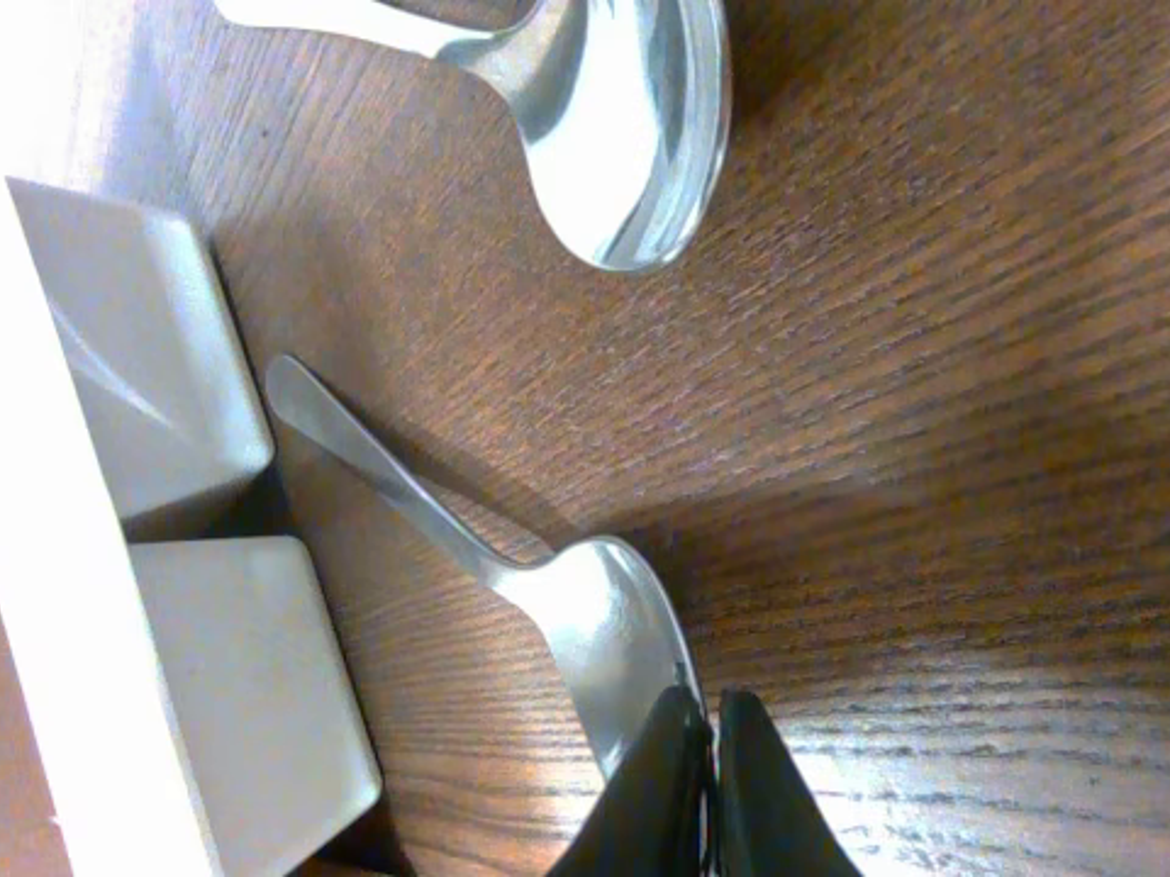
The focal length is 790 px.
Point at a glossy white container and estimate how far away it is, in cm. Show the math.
Pixel: (130, 278)
Edges: (102, 199), (209, 521)
Size in the image = √((209 - 102)² + (521 - 199)²) = 339 px
Actual size ≈ 9.2 cm
Depth = focal length × actual size / size in the image = 790 × 9.2 / 339 = 21.4 cm
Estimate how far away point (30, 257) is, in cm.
18.8
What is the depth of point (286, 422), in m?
0.224
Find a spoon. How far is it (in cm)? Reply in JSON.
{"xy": [610, 74], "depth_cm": 10.3}
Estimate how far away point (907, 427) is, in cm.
9.2
